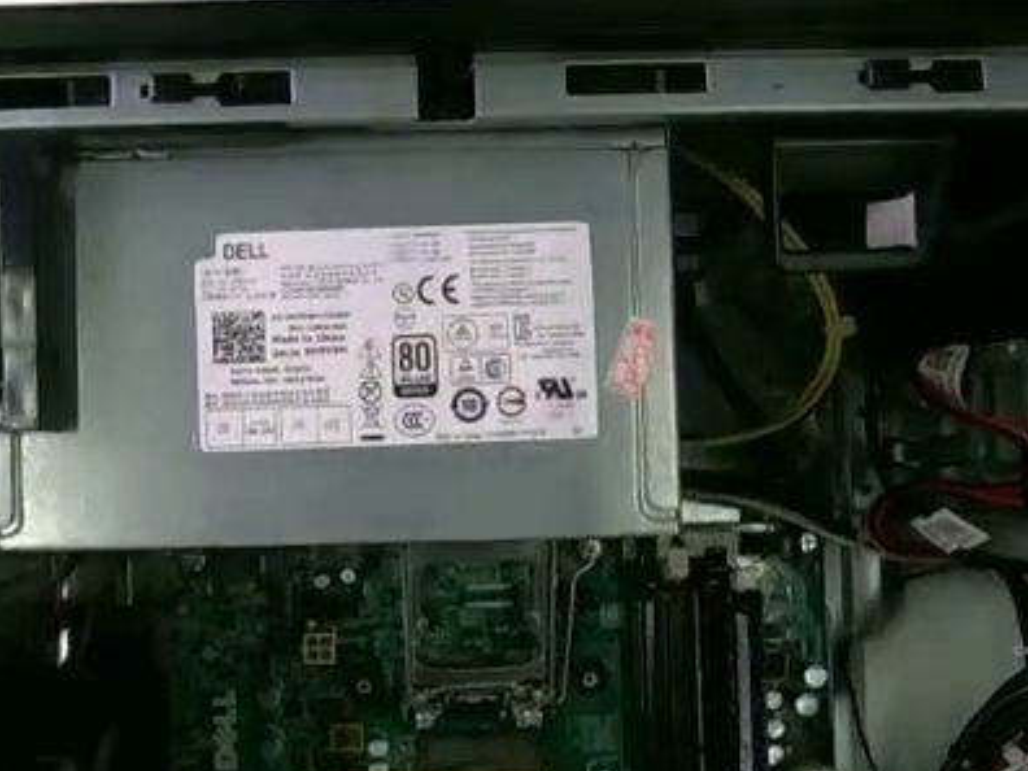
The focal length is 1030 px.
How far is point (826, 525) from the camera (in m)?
0.336
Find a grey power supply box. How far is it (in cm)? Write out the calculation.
Location: (372, 338)
Edge pixels: (76, 346), (670, 332)
Span in the image = √((670 − 76)² + (346 − 332)²) = 594 px
Real span ≈ 11.6 cm
Distance = focal length × real span / span in the image = 1030 × 11.6 / 594 = 20.1 cm
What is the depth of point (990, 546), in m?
0.270
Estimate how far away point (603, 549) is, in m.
0.344
